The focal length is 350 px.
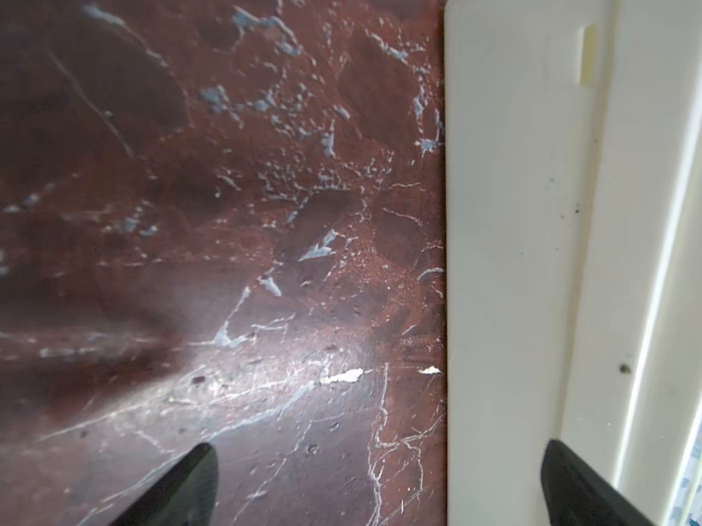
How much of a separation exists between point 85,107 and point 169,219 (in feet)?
0.10

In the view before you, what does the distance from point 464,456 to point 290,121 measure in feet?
0.58

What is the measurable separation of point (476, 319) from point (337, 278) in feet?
0.21

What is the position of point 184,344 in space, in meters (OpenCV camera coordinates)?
(-0.052, 0.024, 0.117)

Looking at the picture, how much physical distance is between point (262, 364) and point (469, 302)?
0.09 metres

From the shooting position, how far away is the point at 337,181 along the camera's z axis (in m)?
0.13

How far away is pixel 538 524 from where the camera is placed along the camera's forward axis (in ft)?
0.49

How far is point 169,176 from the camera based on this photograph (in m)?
0.10

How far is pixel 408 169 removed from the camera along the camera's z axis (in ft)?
0.47

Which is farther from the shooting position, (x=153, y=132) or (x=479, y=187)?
(x=479, y=187)

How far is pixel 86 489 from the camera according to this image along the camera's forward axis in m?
0.11

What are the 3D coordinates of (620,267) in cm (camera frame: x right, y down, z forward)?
(7.7, 0.1, 9.5)

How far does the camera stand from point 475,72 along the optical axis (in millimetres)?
121

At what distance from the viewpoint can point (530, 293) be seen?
0.12 m

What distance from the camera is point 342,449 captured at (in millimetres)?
164

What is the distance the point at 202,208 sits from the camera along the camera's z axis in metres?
0.11

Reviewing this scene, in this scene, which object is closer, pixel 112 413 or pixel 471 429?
pixel 112 413

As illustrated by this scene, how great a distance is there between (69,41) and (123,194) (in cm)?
3.4

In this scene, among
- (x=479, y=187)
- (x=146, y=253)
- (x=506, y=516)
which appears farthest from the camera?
(x=506, y=516)

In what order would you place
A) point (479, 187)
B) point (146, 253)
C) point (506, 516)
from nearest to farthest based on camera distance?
1. point (146, 253)
2. point (479, 187)
3. point (506, 516)

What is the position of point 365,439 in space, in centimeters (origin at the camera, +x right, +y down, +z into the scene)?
(0.7, 7.9, 17.0)

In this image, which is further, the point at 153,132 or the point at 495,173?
the point at 495,173

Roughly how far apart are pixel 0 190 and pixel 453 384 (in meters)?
0.18
